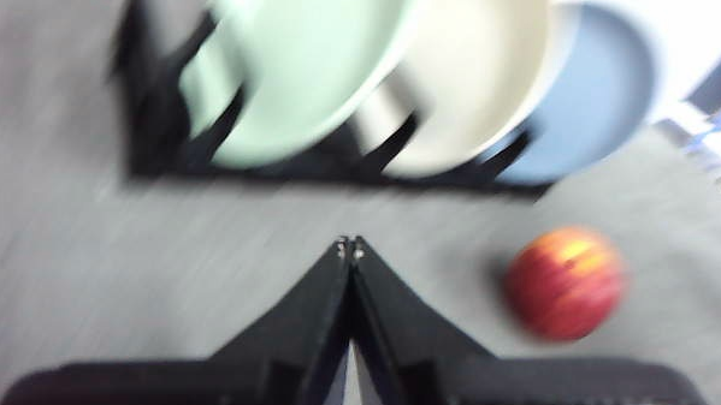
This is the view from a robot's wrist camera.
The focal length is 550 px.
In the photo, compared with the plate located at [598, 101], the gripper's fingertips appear lower.
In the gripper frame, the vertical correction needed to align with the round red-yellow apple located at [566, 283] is 14.8 cm down.
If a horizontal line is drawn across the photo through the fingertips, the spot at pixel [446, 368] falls below it.
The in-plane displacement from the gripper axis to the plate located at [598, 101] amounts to 22.0 cm right and 6.4 cm down.
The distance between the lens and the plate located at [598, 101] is 48.8 cm.
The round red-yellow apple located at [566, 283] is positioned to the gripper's right.
